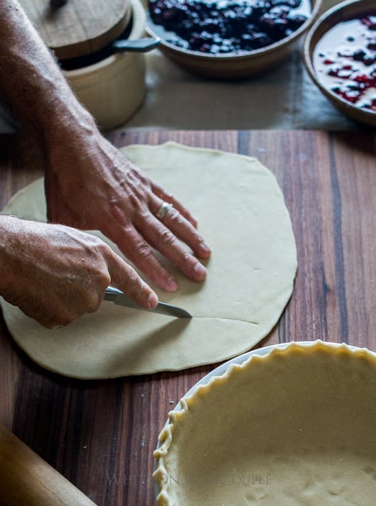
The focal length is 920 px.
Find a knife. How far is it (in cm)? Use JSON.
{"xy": [130, 303], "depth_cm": 86.6}
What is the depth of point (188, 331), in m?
0.88
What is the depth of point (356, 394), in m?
0.75
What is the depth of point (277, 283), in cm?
90.5
